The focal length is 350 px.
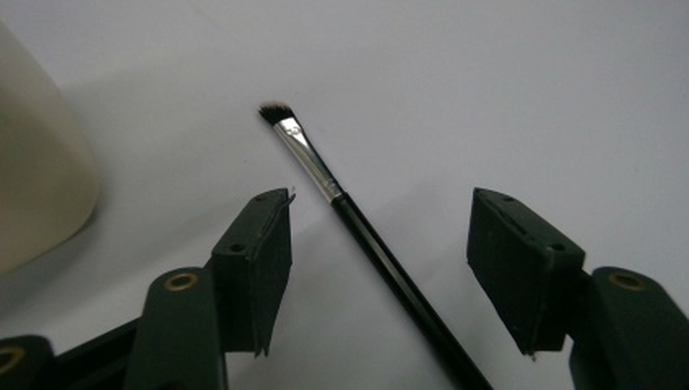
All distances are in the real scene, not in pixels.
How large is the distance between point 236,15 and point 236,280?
0.150 meters

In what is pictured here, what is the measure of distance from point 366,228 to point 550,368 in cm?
6.8

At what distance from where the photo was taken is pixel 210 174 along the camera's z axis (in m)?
0.128

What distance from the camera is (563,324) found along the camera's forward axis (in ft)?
0.226

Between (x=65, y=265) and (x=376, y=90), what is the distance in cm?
12.9

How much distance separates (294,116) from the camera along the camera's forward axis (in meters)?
0.142

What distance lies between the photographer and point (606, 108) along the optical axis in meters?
0.153

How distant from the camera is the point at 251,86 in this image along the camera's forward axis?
0.489ft

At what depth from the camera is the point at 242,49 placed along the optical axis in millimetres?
160

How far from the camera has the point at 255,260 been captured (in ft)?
0.220

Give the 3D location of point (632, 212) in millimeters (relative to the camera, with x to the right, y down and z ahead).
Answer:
(107, 7, 129)

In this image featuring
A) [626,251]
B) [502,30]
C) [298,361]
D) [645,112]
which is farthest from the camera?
[502,30]

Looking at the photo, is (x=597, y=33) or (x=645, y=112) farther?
(x=597, y=33)

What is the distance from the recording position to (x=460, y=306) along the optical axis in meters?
0.110

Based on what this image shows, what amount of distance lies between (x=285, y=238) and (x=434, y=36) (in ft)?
0.435

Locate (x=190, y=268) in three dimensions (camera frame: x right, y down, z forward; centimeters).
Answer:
(-2.9, 1.4, 6.6)

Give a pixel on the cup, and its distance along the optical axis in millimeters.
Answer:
(38, 177), 91 millimeters

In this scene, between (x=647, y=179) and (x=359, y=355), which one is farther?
(x=647, y=179)
